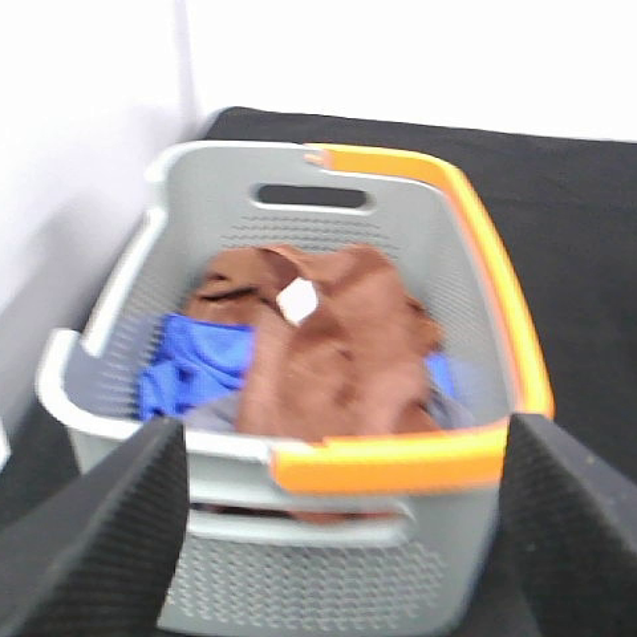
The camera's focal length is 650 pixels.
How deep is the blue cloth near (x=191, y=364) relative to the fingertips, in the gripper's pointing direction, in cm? 35.6 cm.
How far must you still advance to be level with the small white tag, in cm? 38.6 cm.
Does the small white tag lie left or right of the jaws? Left.
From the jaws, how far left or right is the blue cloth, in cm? Left 11.2 cm.
